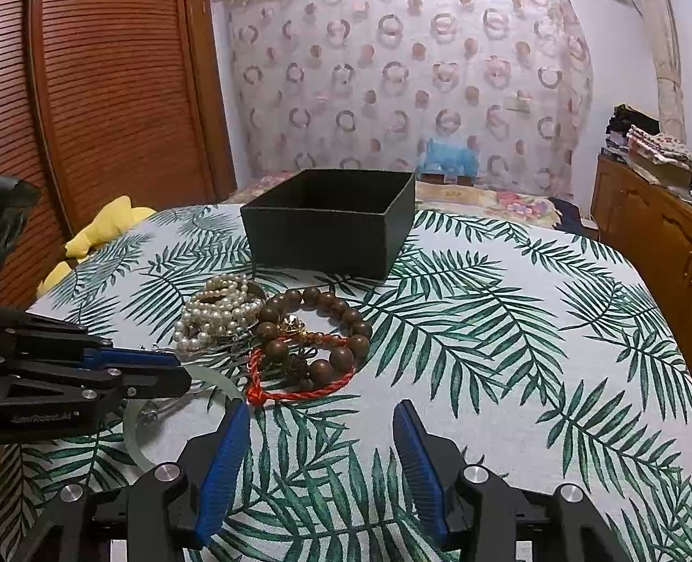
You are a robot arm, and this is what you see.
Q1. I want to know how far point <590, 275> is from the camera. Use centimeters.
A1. 26.6

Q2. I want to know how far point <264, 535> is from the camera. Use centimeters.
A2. 11.2

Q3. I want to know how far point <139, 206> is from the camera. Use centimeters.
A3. 105.0

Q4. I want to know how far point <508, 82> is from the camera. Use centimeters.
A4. 160.2

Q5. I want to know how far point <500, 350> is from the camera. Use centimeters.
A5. 19.7

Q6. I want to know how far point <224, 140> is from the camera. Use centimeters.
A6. 221.0

